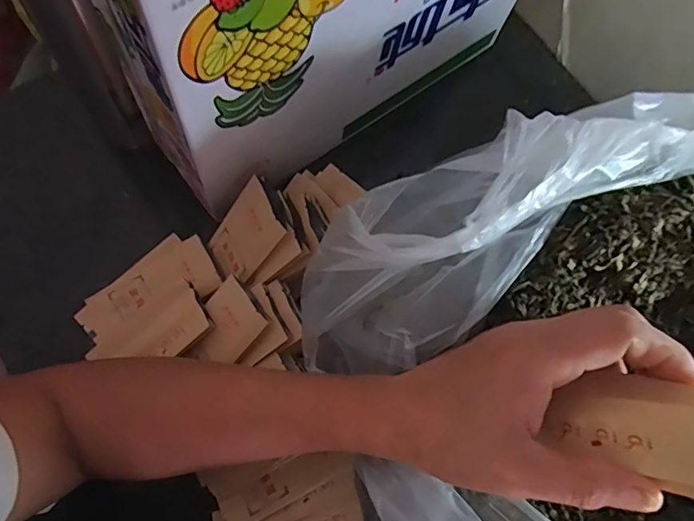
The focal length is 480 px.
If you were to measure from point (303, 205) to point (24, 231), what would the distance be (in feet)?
0.901

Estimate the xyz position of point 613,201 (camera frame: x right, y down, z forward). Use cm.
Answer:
(14.6, -3.1, 28.2)

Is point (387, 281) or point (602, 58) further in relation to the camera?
point (602, 58)

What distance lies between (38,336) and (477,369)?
365 mm

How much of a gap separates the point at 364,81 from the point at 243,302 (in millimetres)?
206

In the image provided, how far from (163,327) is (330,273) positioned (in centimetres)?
14.9

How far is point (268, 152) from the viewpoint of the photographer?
0.383 meters

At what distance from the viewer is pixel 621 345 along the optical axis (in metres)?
0.211

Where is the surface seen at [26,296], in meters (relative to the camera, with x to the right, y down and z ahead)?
(-0.274, 0.031, 0.383)

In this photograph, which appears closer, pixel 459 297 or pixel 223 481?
pixel 459 297

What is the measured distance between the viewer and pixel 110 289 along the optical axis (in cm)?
38.9

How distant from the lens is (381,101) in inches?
17.73

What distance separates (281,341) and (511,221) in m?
0.174

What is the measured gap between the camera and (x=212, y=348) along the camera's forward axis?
349mm

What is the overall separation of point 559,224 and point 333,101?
0.659ft

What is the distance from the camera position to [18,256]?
416 millimetres

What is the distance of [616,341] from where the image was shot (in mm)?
211

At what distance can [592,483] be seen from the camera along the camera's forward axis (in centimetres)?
20.3

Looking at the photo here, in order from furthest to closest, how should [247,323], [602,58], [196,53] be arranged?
[602,58]
[247,323]
[196,53]

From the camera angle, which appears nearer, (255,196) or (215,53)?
(215,53)

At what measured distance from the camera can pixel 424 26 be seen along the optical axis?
1.302ft

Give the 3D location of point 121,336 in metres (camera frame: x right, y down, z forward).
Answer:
(-0.186, 0.062, 0.375)

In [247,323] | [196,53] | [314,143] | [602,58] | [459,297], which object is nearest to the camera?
[196,53]
